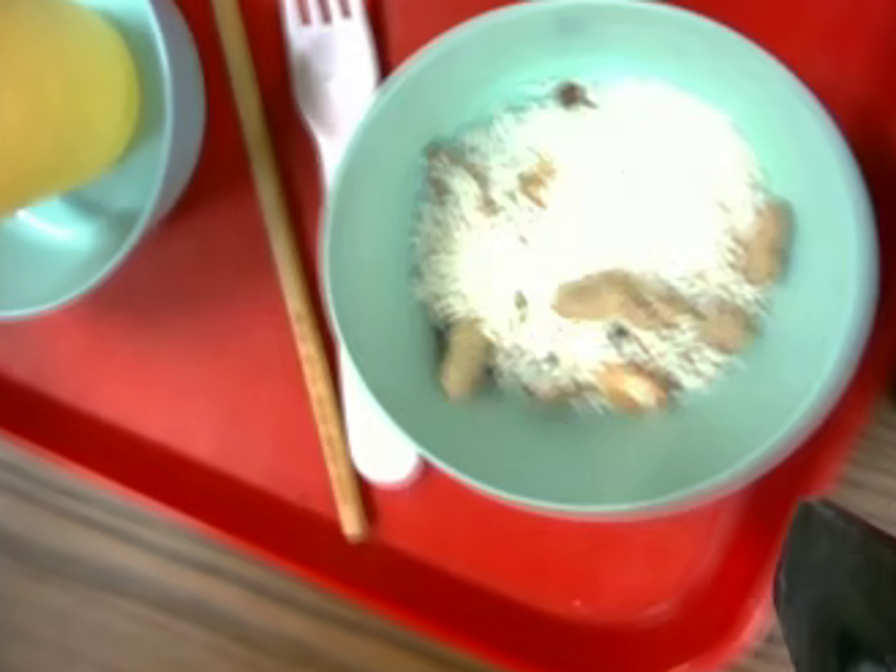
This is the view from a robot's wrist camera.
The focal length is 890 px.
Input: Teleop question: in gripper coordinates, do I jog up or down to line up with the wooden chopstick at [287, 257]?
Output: It's down in the gripper's frame.
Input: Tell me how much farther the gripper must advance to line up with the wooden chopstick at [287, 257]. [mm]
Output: 160 millimetres ahead.
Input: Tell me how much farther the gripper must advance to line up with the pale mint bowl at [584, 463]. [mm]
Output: 109 millimetres ahead.
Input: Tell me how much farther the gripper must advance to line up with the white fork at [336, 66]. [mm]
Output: 171 millimetres ahead.
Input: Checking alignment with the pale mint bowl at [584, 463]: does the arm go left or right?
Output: For the pale mint bowl at [584, 463], it's right.
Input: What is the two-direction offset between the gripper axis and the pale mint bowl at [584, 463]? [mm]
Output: The gripper should go 59 millimetres right and 82 millimetres down.
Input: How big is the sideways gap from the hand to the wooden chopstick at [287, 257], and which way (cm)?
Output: Best guess: 2.1 centimetres left.
